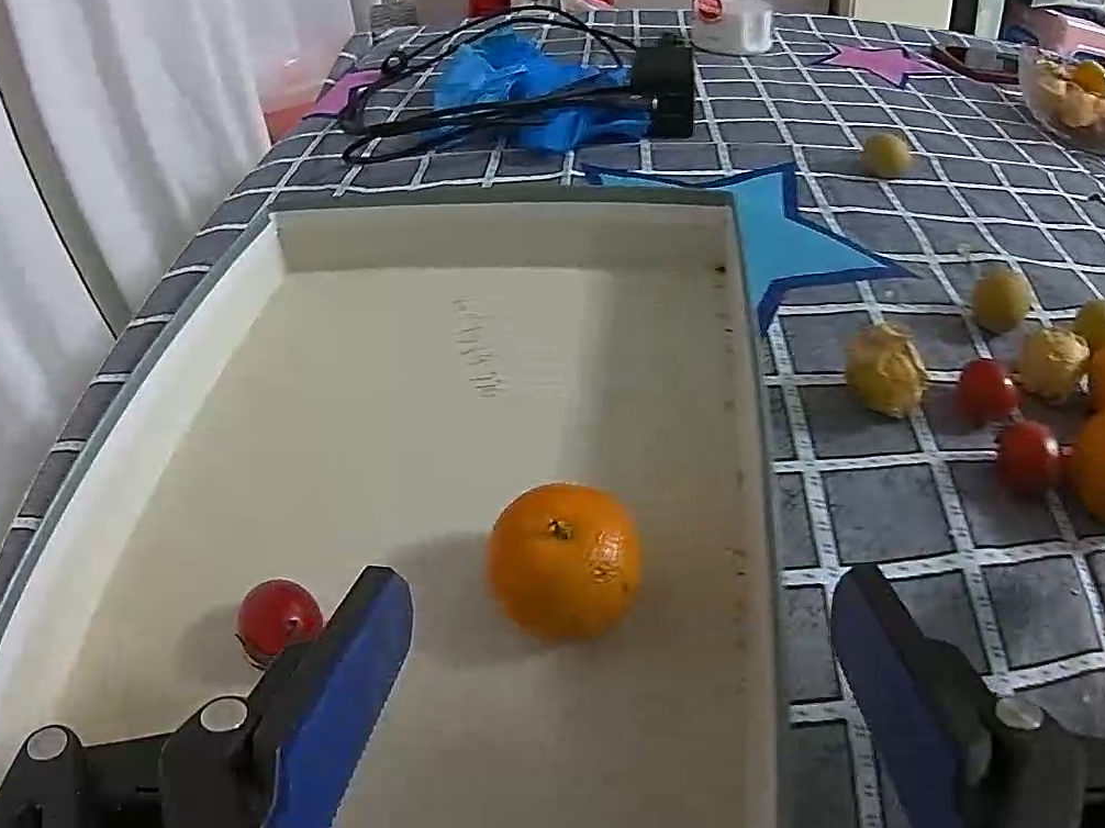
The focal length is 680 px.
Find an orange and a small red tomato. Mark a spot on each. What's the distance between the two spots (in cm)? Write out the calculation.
Orange: at (566, 551), depth ≈ 14.9 cm
Small red tomato: at (279, 615), depth ≈ 14.6 cm
Gap across the image ≈ 7.5 cm
Depth gap = 14.9 − 14.6 = 0.3 cm
Distance = √(gap across the image² + depth gap²) = √(7.5² + 0.3²) = 7.5 cm
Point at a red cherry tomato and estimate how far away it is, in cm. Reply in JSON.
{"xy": [986, 392], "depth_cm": 20.5}
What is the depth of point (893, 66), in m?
0.49
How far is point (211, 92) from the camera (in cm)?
72.1
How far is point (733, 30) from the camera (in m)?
0.48
